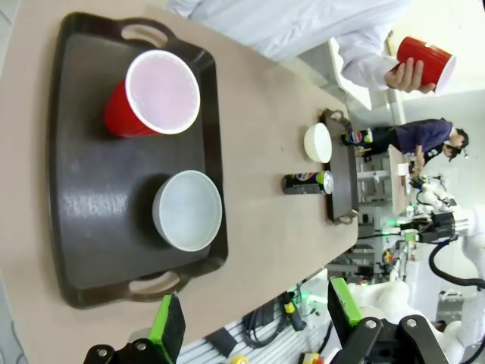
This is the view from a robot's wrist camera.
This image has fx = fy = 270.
(1) To keep a napkin apart from the tray at (107, 177), which side of the photo, left or right, should it be placed on?
Solution: Right
(2) To push the tray at (107, 177) off the farther of the photo's left and right edges, which side of it do I poke, left or right?
Solution: Left
(3) Hit the cup sideways toward the farthest side edge of the frame. Which way is that, right or left?
Solution: Right
